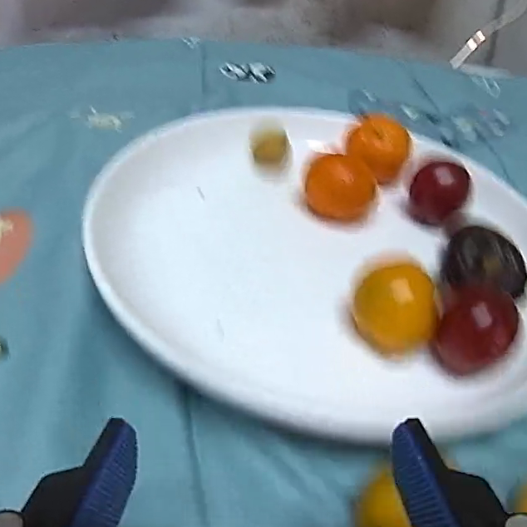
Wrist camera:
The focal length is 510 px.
[request] Compared with the right side of the image, does the left side show less or more of the dark plum?
[reply] less
[request] If a line-scan sensor read this frame column by column starting from the right edge, which would it capture first, the dark plum or the yellow fruit at column 393, row 304?
[reply] the dark plum
[request] Cutting the print down the middle and keeping only the right piece, would you still have most of the white plate at column 130, row 233?
[reply] no
